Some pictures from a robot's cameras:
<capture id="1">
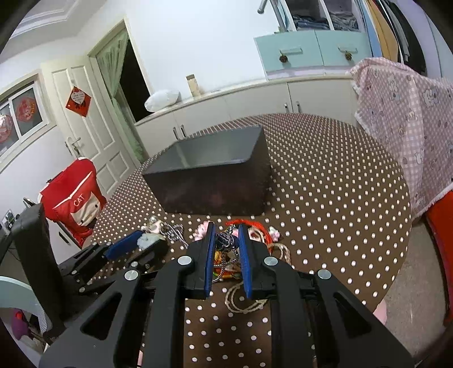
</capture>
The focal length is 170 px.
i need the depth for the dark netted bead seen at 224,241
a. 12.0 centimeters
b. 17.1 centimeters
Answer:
a. 12.0 centimeters
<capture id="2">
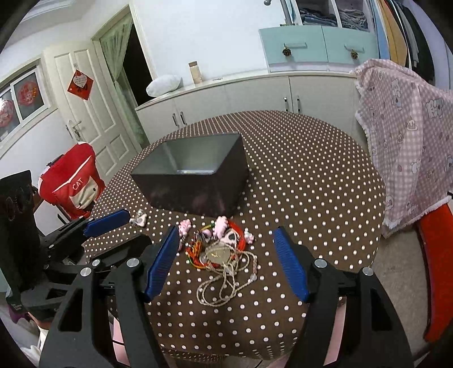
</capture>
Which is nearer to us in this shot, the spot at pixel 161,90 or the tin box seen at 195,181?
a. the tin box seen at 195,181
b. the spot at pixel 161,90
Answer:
a. the tin box seen at 195,181
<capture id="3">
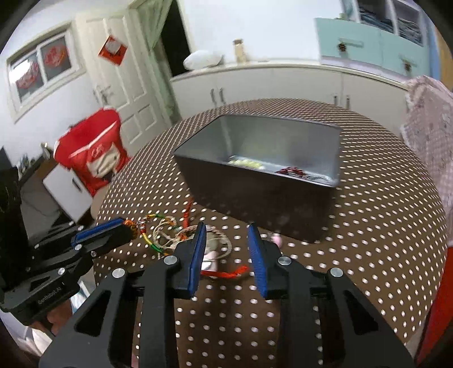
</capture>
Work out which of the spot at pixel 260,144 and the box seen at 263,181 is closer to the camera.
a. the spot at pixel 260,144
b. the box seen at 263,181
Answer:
b. the box seen at 263,181
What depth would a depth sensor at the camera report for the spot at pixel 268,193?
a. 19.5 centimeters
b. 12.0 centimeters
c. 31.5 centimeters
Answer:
b. 12.0 centimeters
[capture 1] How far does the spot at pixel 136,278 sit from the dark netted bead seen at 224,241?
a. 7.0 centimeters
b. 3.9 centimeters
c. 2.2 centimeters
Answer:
a. 7.0 centimeters
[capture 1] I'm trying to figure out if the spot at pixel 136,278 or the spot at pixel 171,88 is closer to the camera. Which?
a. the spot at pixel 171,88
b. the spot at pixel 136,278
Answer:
b. the spot at pixel 136,278
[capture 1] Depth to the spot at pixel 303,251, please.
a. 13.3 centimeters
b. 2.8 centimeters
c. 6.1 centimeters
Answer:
a. 13.3 centimeters
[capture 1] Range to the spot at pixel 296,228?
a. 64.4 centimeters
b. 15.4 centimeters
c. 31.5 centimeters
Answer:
b. 15.4 centimeters
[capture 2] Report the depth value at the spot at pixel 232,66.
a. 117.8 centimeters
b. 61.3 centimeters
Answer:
a. 117.8 centimeters
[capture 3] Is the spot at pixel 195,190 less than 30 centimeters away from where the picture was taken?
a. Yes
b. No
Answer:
a. Yes
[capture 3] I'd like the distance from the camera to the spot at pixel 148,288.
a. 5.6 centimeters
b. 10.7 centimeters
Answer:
a. 5.6 centimeters
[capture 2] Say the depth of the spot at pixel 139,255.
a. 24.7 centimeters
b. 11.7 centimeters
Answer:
b. 11.7 centimeters
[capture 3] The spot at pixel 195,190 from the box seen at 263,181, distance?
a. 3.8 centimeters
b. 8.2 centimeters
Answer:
b. 8.2 centimeters
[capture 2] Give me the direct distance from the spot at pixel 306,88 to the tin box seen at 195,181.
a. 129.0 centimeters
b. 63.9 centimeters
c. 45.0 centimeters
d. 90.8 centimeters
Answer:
d. 90.8 centimeters
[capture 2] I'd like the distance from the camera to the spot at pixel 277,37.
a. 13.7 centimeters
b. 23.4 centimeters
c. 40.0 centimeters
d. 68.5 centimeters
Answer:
d. 68.5 centimeters
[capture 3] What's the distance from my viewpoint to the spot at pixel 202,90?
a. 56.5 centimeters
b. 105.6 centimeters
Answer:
b. 105.6 centimeters
